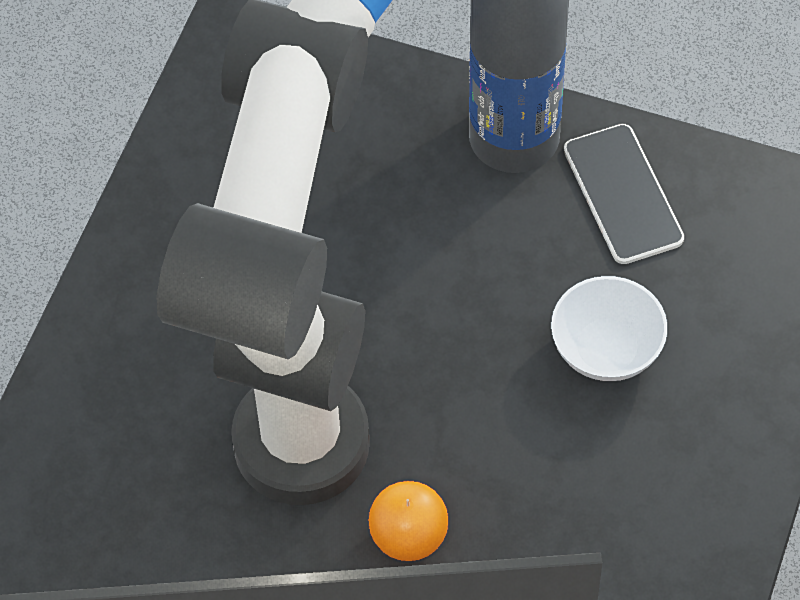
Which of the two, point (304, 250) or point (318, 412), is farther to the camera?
point (318, 412)

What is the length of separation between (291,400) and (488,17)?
1.265 ft

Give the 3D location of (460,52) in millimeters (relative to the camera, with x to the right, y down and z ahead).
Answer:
(84, -343, 3454)

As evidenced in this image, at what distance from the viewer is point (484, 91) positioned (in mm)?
2289

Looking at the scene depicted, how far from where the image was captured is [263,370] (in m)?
2.03

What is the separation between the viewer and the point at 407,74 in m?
2.44

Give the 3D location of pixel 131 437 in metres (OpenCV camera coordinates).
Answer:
(-0.243, 0.124, 2.250)

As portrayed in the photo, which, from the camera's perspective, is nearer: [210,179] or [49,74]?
[210,179]

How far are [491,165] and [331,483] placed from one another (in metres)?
0.38

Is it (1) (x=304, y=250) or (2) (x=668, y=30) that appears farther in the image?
(2) (x=668, y=30)

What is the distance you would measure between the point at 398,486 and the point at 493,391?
16.0 centimetres

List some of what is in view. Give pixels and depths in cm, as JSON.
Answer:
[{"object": "phone", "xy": [623, 194], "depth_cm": 236.0}]

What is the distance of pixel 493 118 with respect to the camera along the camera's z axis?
2315 mm

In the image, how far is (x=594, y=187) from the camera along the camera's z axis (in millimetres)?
2365

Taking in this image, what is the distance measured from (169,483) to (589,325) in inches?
16.21

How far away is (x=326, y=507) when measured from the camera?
2.21m

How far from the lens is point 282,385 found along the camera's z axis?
2.04 meters

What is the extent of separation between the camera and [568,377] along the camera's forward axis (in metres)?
2.27
